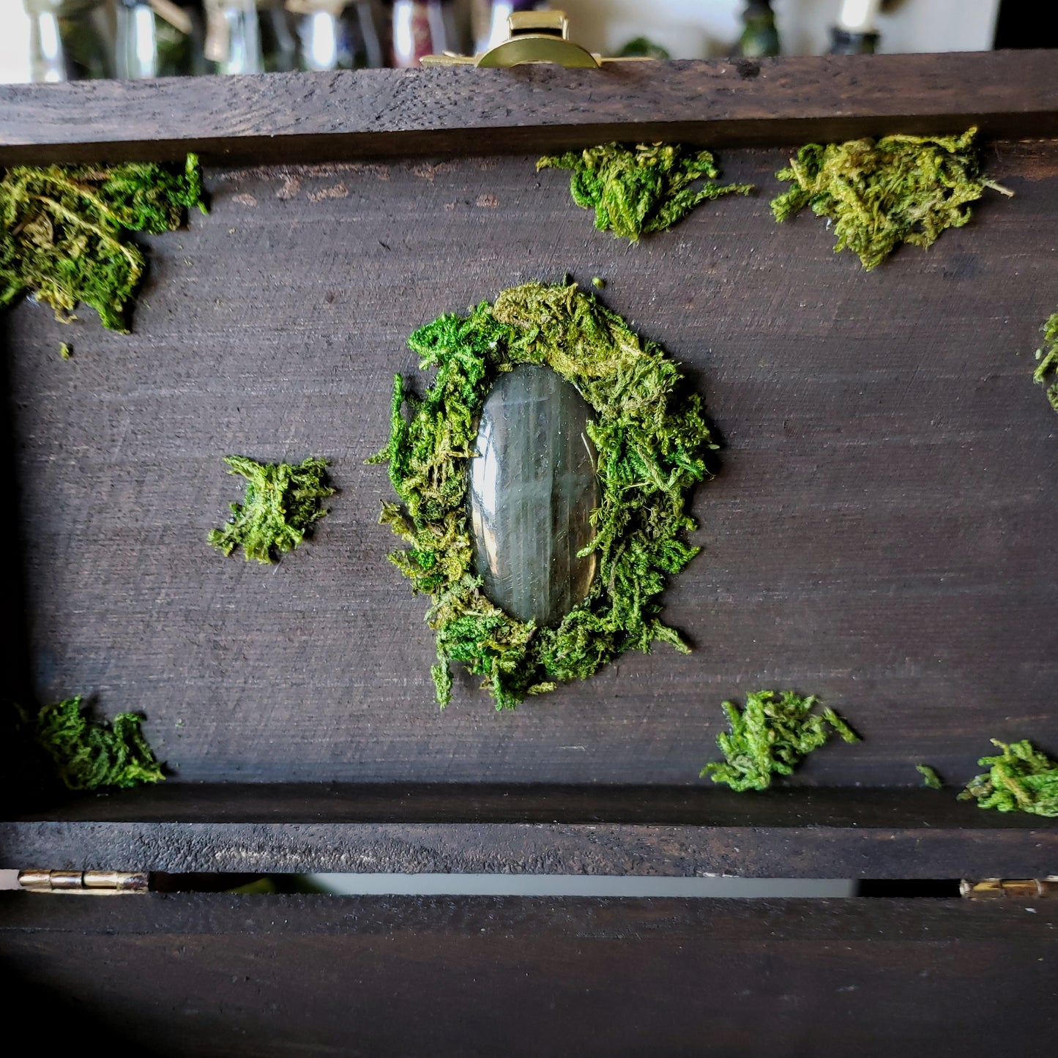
Is distance camera to the moss ring around stone @ (617,489) smaller than 0.1 meters?
Answer:
No.
How far does the camera sit from the yellow-green moss @ (886,190)?
Answer:
0.144 meters.
Guess how far the brass latch @ (531,47) is from the lens.
Answer:
0.135 meters.
The labradorite stone @ (534,495) — depth?
Answer:
0.147 meters.
